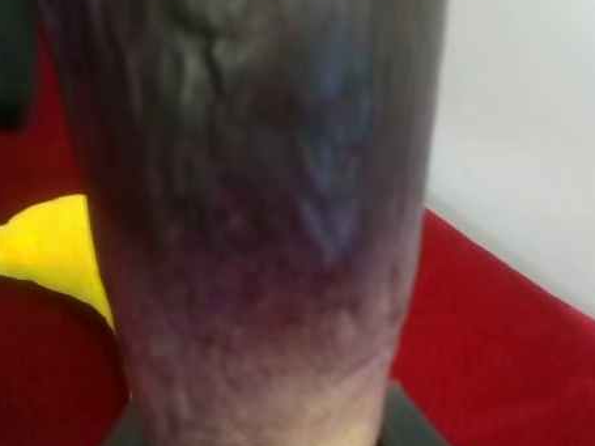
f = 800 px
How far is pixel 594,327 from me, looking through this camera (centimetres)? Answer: 43.8 cm
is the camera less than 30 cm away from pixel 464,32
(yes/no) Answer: No
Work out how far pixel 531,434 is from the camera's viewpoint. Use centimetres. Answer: 38.9 cm
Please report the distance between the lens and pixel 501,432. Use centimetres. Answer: 38.7 cm
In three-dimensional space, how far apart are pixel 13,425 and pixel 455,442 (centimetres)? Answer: 20.1 cm
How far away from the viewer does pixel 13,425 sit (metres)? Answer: 0.341 m
